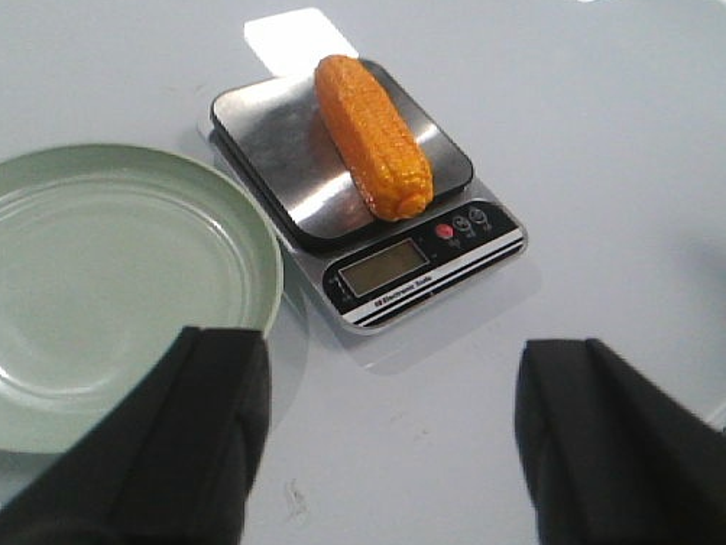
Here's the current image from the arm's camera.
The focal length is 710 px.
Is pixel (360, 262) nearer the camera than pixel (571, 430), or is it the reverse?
Pixel (571, 430)
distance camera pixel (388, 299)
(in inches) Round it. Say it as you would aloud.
Sixteen inches
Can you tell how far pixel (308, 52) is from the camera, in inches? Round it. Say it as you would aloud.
Twenty-three inches
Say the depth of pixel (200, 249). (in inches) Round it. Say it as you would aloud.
Seventeen inches
